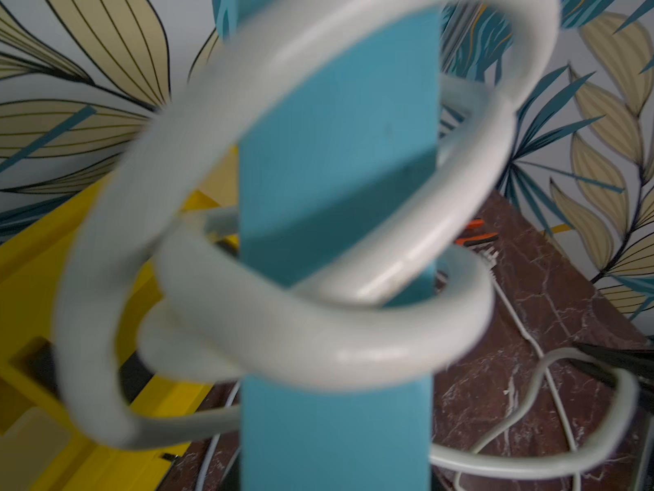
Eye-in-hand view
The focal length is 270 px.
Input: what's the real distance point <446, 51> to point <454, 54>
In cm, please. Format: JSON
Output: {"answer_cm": 2.1}
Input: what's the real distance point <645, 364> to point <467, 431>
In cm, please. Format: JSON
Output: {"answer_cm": 27.0}
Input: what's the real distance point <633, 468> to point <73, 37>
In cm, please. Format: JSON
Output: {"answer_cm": 87.1}
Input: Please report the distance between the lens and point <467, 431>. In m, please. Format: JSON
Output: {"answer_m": 0.379}
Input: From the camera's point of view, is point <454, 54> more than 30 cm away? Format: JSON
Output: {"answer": true}
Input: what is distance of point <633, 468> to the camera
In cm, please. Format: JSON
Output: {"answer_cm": 41.4}
